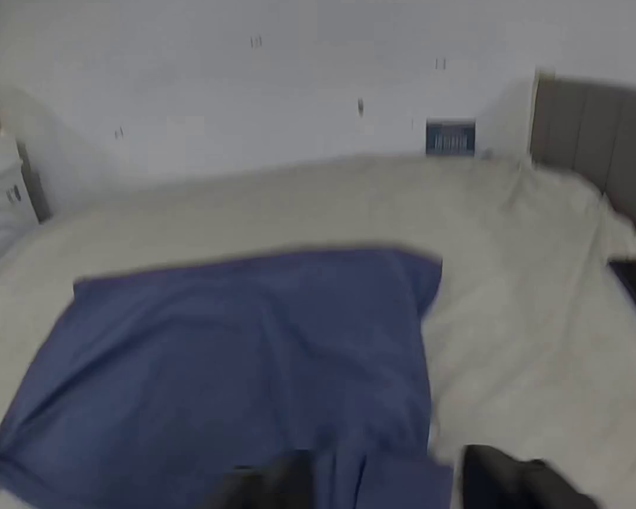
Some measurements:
### How far are pixel column 422, row 141 and pixel column 302, row 303 from each other?
(a) 36.2in (b) 16.5in
a

### Give the depth of pixel column 326, row 377 relative to the camera.
(a) 7.0in (b) 4.1in (c) 11.9in
c

### Which is farther out, pixel column 160, row 284 or pixel column 428, row 404?
(a) pixel column 160, row 284 (b) pixel column 428, row 404
a

### how far away is pixel column 147, row 257 from the camera in this shot
(a) 106.7in (b) 65.7in (c) 40.4in (d) 24.9in
d

### Find the distance between pixel column 302, row 303 and the camera.
(a) 15.6in (b) 23.6in
a

